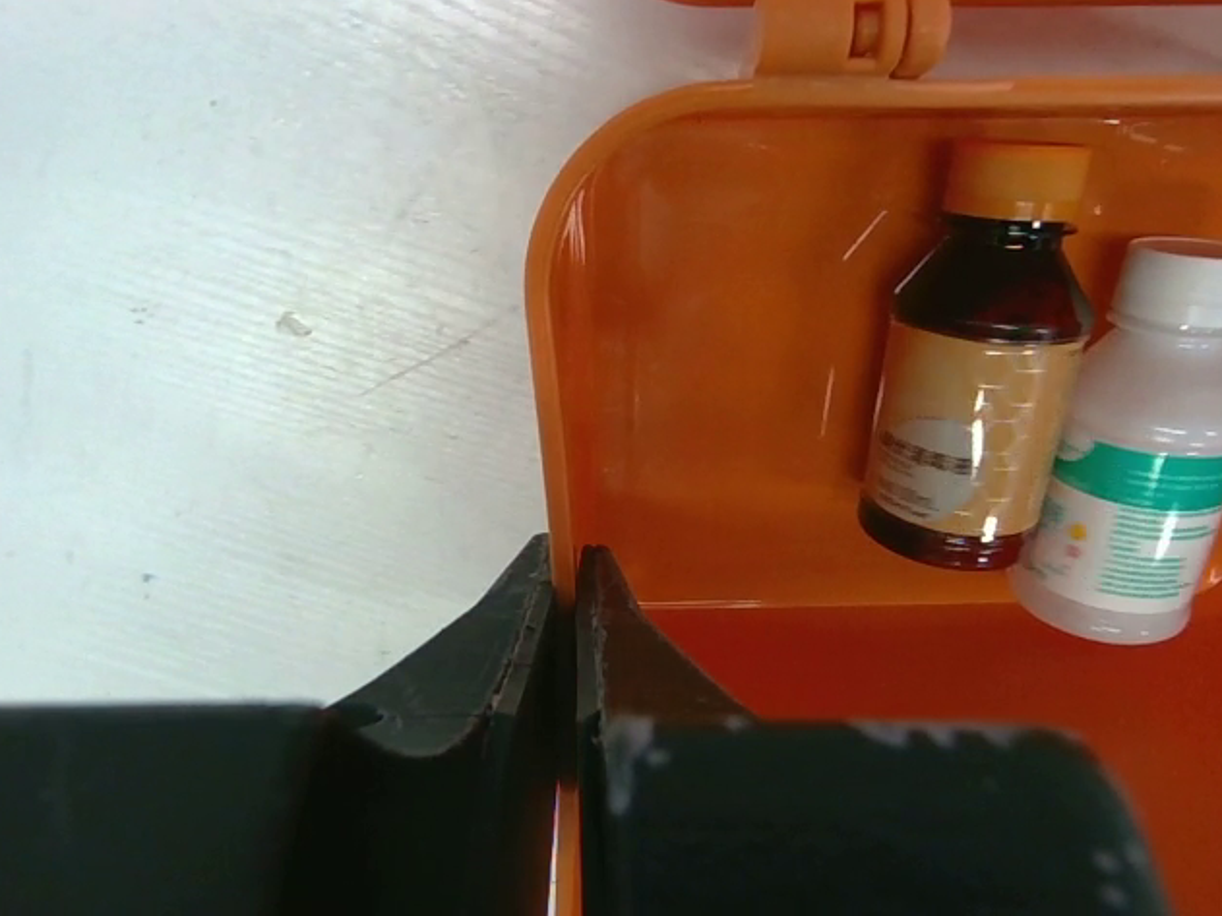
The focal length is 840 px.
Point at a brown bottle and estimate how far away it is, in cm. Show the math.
Pixel: (977, 376)
Endpoints: (949, 566), (1020, 146)
Span in pixels = √((1020 - 949)² + (566 - 146)²) = 426 px
Actual span ≈ 9.6 cm
Depth = focal length · actual span / span in pixels = 840 · 9.6 / 426 = 18.9 cm
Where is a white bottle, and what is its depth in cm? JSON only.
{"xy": [1151, 452], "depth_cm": 18.7}
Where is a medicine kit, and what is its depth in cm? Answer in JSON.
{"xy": [696, 376], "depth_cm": 22.1}
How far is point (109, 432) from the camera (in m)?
0.24
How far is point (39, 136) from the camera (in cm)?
20.5
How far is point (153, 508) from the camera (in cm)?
24.8
